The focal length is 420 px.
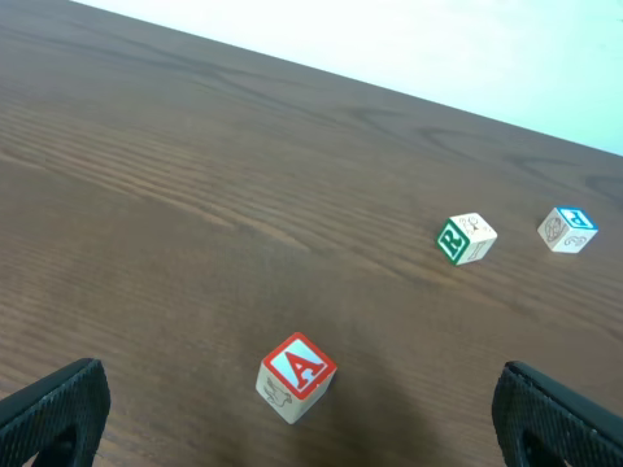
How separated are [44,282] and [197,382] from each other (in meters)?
0.118

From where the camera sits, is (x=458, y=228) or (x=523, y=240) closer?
(x=458, y=228)

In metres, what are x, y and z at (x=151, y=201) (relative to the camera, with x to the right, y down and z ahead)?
(-0.126, -0.025, 0.327)

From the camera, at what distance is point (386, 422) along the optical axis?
0.785ft

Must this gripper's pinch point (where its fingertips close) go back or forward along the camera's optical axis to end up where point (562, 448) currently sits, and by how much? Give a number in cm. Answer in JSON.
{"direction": "back", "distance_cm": 2.2}

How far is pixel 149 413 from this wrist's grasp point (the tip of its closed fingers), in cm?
15.6

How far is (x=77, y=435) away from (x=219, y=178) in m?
0.299

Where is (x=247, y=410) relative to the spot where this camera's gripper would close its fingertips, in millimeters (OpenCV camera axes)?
(-31, 62, 132)

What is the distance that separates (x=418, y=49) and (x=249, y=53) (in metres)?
0.226

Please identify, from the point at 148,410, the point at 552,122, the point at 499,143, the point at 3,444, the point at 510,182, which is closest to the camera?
the point at 3,444

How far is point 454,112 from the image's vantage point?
57.1cm

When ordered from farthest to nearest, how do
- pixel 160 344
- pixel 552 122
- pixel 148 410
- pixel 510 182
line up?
pixel 552 122 > pixel 510 182 > pixel 160 344 > pixel 148 410

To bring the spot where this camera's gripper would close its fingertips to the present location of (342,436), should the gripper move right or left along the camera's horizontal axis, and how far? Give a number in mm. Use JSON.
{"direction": "right", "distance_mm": 20}

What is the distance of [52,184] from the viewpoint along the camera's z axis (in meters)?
0.318

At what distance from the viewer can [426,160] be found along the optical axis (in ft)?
1.517

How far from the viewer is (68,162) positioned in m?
0.340

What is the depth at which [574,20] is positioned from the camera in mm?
508

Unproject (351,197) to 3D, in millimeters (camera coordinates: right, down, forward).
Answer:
(36, -32, 385)

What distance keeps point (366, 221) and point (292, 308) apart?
118mm

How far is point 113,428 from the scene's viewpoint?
0.674ft

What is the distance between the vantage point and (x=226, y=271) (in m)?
0.293

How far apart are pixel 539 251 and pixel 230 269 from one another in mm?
279

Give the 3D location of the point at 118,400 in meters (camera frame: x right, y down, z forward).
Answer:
(-0.101, 0.087, 0.216)

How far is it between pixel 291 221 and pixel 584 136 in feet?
1.585

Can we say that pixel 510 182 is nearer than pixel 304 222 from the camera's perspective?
No

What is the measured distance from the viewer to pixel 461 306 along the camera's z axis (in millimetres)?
316

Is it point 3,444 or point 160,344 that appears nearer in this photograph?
point 3,444
